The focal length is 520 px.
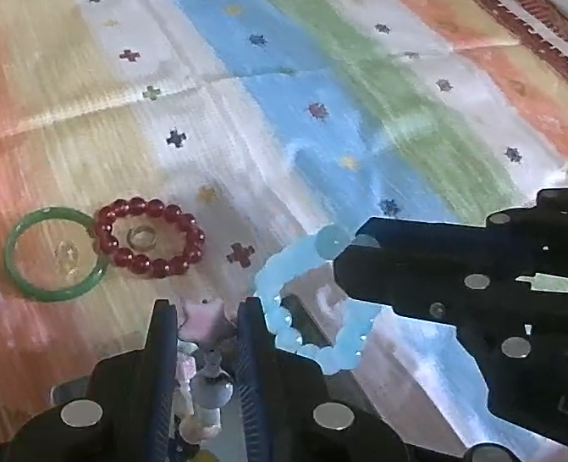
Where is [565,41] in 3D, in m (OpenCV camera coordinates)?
(0.502, -0.310, 0.769)

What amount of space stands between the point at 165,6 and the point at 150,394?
1.720 ft

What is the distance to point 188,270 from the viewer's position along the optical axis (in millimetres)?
351

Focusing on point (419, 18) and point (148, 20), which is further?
point (419, 18)

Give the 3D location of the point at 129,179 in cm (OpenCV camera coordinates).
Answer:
(-11.7, -3.9, 38.0)

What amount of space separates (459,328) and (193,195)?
0.287 m

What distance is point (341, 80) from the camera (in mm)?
517

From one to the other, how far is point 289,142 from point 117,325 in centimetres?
21.8

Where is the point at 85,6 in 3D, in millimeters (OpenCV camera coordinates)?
(-207, -239, 486)

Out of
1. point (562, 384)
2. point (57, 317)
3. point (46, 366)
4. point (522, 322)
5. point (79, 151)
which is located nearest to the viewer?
point (562, 384)

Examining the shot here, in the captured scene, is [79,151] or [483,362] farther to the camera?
[79,151]

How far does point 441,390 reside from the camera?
0.331 meters

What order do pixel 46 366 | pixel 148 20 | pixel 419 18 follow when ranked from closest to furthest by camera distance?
pixel 46 366 < pixel 148 20 < pixel 419 18

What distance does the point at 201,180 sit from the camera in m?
0.396

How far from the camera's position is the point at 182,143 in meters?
0.411

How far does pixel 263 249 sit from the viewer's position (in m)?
0.373

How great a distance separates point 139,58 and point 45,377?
30.8 cm

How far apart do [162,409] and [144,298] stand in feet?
0.841

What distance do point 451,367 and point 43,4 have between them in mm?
519

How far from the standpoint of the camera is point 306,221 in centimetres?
39.8

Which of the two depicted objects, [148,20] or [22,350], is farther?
[148,20]

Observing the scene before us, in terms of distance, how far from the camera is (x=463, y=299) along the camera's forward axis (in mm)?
128

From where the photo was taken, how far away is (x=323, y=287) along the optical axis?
36.0cm
